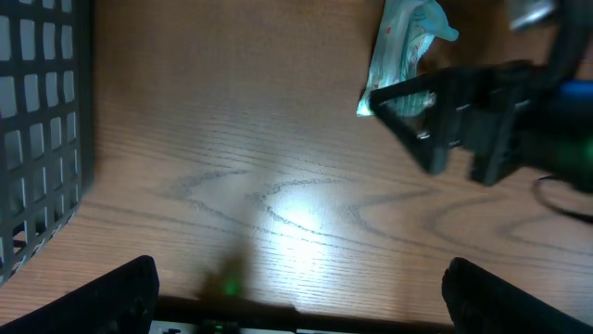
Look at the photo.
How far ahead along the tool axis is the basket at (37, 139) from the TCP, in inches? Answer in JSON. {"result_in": 5.6}
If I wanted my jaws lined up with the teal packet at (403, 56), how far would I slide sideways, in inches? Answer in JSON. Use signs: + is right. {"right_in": 3.6}
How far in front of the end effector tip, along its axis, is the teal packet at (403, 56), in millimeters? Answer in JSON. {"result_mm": 204}
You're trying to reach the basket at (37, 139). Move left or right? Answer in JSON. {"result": "left"}
